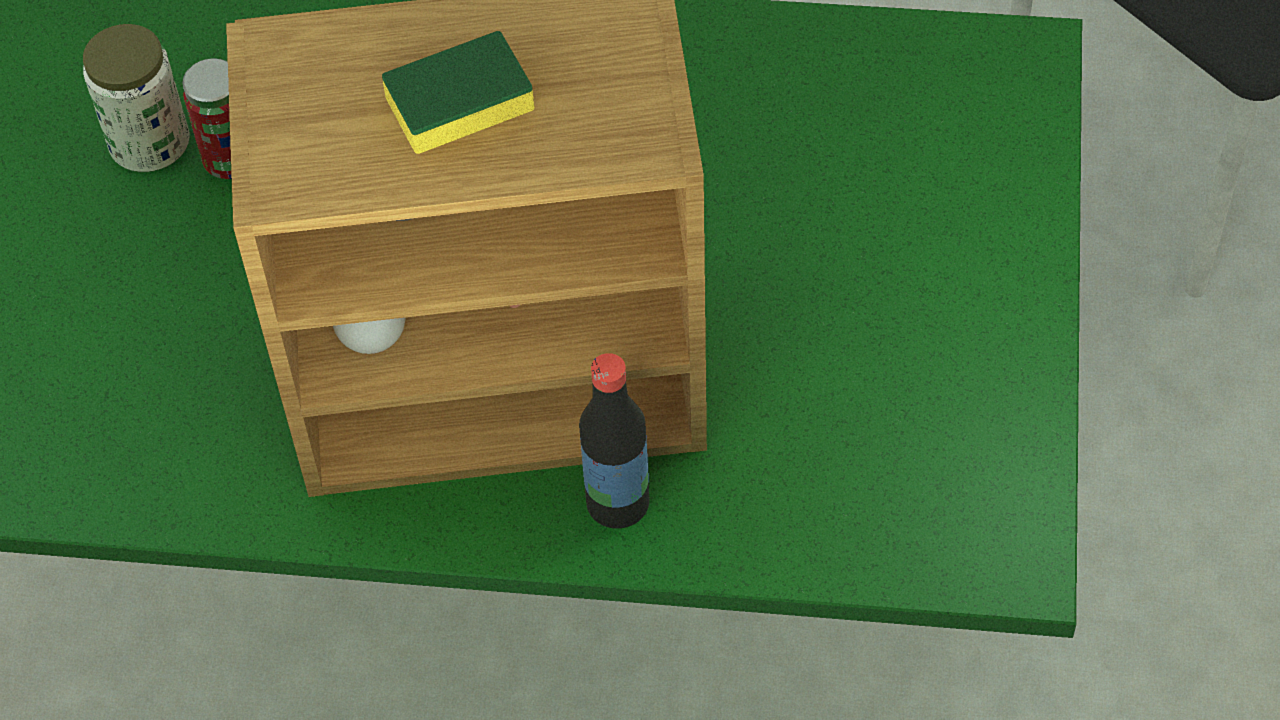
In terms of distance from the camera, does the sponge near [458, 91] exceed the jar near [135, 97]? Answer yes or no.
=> no
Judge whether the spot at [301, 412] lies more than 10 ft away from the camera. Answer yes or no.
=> no
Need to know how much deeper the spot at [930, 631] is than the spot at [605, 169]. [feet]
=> 3.8 ft more distance.
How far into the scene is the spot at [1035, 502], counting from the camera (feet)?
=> Maybe 7.6 ft.
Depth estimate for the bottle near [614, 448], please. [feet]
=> Approximately 7.2 ft.
